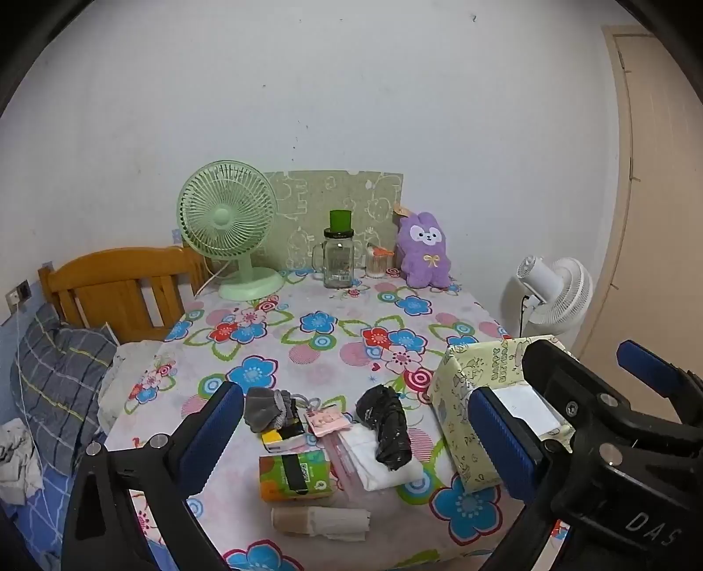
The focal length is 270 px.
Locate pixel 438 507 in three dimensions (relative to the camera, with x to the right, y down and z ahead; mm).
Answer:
(88, 210, 216)

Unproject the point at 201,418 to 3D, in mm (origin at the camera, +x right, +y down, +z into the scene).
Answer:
(-53, 39, 78)

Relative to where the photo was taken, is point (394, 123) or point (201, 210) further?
point (394, 123)

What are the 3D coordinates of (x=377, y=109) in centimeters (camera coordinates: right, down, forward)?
(6.2, -52.8, 58.1)

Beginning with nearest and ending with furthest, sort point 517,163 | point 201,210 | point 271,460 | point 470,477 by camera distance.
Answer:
point 470,477 → point 271,460 → point 201,210 → point 517,163

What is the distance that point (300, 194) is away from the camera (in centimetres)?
67.7

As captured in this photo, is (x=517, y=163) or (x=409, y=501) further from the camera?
(x=517, y=163)

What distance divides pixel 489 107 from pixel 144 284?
124.2cm

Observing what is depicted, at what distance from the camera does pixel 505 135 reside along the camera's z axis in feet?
2.062

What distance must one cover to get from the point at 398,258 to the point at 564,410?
71.5 centimetres

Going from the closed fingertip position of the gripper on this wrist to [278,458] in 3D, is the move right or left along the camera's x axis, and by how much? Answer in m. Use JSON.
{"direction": "left", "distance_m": 0.081}

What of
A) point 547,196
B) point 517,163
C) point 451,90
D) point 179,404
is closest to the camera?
point 179,404

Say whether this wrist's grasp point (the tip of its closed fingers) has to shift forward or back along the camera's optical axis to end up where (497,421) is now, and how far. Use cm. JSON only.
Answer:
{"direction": "back", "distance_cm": 5.0}

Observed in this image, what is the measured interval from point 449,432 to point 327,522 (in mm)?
169

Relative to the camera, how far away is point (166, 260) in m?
0.658

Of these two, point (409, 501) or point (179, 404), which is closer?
point (409, 501)

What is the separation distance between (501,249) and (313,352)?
2.430 ft

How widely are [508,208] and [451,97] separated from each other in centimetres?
40.4

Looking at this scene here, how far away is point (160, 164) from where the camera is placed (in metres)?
0.552

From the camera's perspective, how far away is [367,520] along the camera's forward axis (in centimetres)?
19.4

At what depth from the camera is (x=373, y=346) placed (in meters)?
0.465

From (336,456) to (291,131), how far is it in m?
0.715

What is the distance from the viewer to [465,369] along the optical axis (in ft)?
1.057

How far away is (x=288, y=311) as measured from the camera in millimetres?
564

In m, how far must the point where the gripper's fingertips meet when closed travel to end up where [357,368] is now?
0.291

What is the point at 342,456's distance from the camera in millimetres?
256

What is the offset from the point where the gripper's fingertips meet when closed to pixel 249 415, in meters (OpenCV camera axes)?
(-0.114, 0.082, 0.132)
